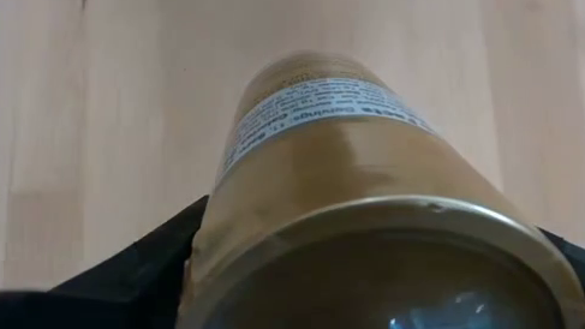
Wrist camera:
[INFO] claw tip to the tan-lidded jar at pixel (370, 262) distance (cm): 5
